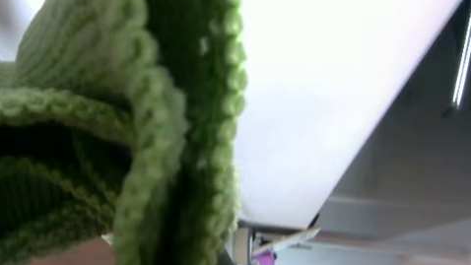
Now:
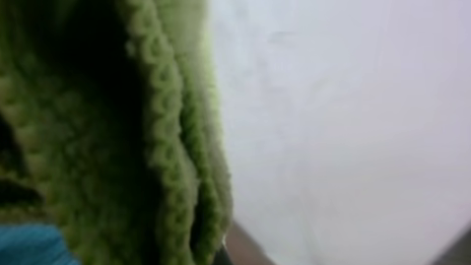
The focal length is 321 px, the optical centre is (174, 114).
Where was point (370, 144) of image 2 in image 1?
[263, 76]
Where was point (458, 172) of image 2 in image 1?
[346, 100]
